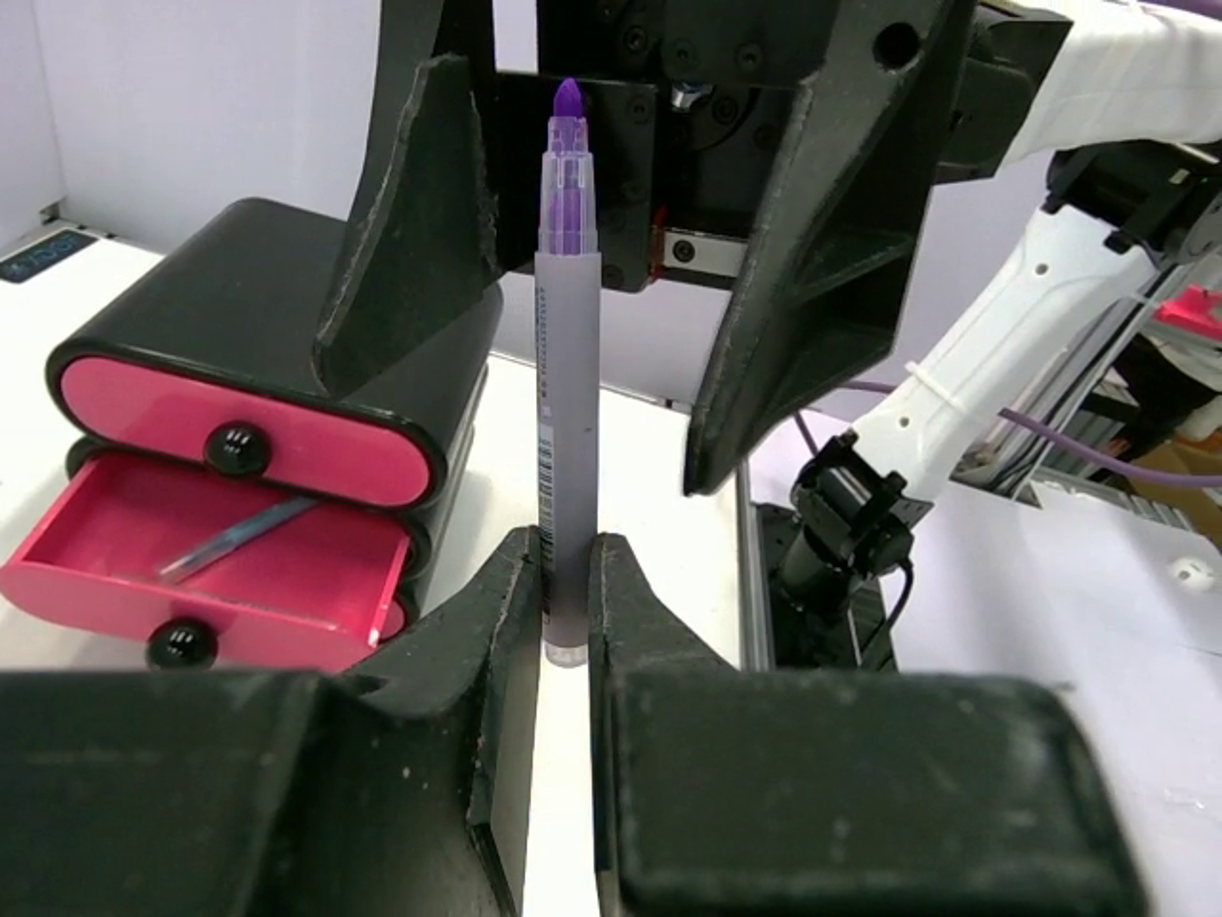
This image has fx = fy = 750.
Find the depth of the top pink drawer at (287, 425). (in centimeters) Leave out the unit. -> 36.3
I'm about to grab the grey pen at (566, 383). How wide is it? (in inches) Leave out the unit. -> 0.4
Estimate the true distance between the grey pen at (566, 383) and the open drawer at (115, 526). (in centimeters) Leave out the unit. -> 36.8
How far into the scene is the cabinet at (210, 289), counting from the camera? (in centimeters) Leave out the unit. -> 39.8
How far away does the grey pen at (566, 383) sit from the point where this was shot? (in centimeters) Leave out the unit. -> 12.9
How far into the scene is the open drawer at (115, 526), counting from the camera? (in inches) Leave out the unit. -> 15.5
